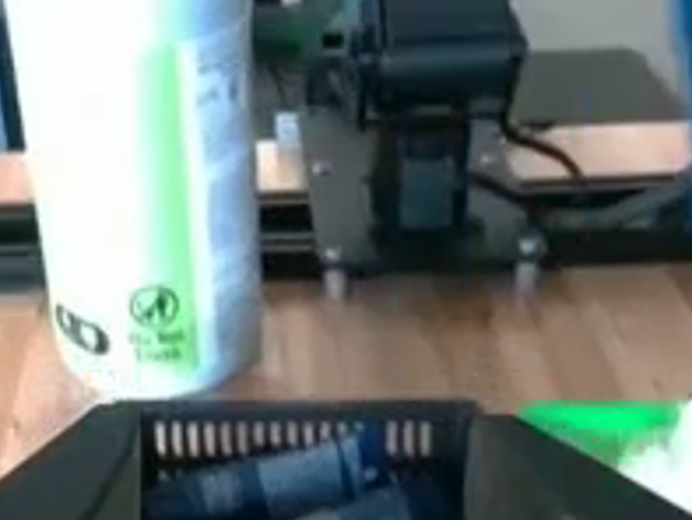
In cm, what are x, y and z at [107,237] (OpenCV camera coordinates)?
(-11.1, -1.1, 51.7)

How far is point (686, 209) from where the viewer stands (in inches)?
26.52

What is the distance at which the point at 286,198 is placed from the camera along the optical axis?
71.6cm

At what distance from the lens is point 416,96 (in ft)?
2.030

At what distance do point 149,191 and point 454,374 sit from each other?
18.7 cm

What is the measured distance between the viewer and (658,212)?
26.52 inches

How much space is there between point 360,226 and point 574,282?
0.407 ft

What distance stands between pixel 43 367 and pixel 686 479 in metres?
0.330

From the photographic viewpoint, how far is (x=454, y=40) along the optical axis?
1.977 ft

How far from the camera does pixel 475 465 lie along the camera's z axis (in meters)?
0.105

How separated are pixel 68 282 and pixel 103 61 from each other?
0.122 metres

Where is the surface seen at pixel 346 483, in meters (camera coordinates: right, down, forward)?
(-0.001, 0.091, 0.466)

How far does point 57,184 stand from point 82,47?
0.073 meters

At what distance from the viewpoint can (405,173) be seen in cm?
65.4

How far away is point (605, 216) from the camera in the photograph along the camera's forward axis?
67.9 cm

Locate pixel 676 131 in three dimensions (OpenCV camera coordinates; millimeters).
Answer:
(219, -86, 804)

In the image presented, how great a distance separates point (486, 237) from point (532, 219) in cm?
3.0

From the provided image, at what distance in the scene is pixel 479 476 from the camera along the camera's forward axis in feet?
0.338
